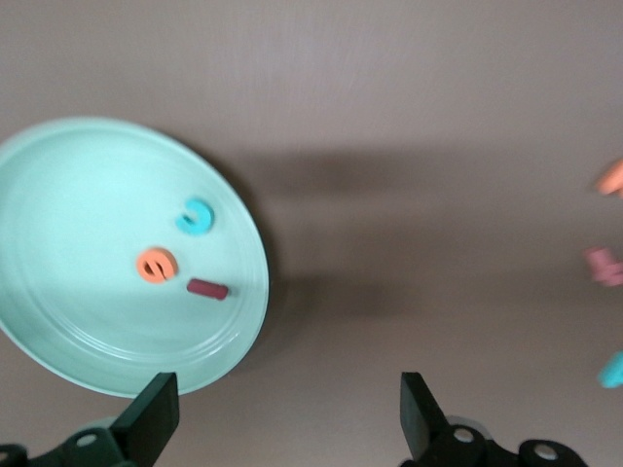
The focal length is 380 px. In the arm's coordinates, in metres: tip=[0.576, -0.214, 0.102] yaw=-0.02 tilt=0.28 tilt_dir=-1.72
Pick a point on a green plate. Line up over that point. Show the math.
Green plate: pixel (95, 190)
Where the gripper would land: (305, 268)
Offset right in the picture ≈ -0.135 m
Offset up in the picture ≈ 0.061 m
Picture right, in the arm's axes = (cos(yaw), sin(yaw)) = (cos(-0.02), sin(-0.02)) = (1.000, -0.020)
Picture up, in the arm's axes = (-sin(yaw), cos(yaw)) = (0.020, 1.000)
Move = offset right * picture right + offset up * picture up = -0.135 * (1.000, -0.020) + 0.061 * (0.020, 1.000) = (-0.134, 0.064) m
New position = tip + move = (0.576, -0.214) + (-0.134, 0.064) = (0.442, -0.150) m
Distance to move = sqrt((-0.134)^2 + 0.064^2) = 0.148 m
Lined up before the move (within 0.02 m)? 0.148 >= 0.02, so no
